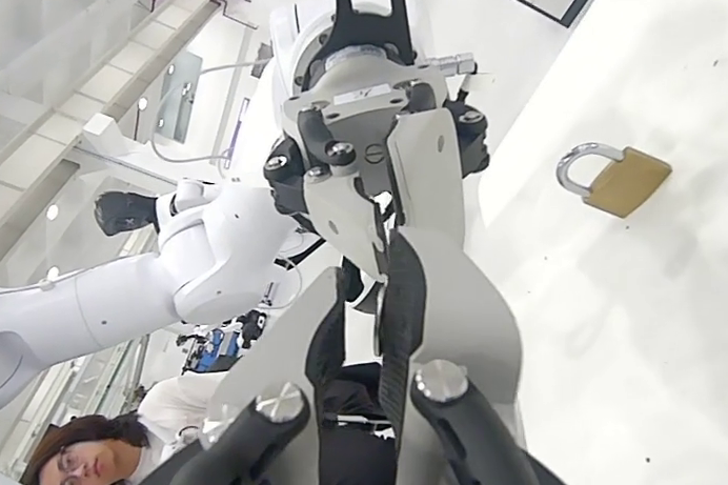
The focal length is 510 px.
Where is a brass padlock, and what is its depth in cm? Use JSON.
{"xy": [621, 183], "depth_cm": 31.3}
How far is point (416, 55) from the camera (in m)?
0.259
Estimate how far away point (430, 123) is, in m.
0.161
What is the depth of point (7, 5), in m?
4.044
